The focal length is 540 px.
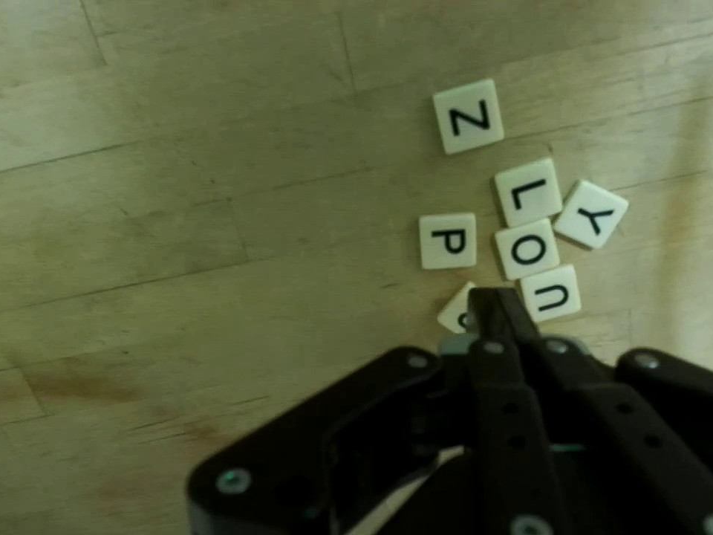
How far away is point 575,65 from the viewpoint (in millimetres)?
161

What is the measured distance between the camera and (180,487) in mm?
235

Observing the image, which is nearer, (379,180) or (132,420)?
(379,180)

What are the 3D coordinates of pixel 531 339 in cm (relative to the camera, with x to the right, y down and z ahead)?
(4.3, 1.8, 13.2)

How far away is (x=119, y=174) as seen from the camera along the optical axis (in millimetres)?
182

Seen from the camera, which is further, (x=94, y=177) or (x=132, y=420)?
(x=132, y=420)

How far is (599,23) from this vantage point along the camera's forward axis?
156mm

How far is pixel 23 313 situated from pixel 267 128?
114 millimetres

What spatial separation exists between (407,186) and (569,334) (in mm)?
83

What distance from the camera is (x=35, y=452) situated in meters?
0.231

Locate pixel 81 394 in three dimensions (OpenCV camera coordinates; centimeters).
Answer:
(-10.6, 4.9, 21.8)

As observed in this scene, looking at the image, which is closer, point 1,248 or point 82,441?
point 1,248

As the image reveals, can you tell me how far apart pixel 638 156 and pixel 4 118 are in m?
0.200

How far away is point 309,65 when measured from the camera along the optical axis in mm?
165

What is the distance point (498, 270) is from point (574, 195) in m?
0.036

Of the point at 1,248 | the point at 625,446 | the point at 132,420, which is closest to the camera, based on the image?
the point at 625,446

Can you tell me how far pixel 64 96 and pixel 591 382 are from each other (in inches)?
6.66

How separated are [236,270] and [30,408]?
105 millimetres

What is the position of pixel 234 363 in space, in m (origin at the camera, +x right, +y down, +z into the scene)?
(-0.046, 0.036, 0.209)

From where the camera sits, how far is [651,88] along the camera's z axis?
0.162 metres

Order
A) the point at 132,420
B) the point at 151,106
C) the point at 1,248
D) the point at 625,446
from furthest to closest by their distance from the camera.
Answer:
the point at 132,420 > the point at 1,248 > the point at 151,106 > the point at 625,446

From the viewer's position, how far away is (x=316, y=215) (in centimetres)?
18.4

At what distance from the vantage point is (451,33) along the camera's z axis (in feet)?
0.524
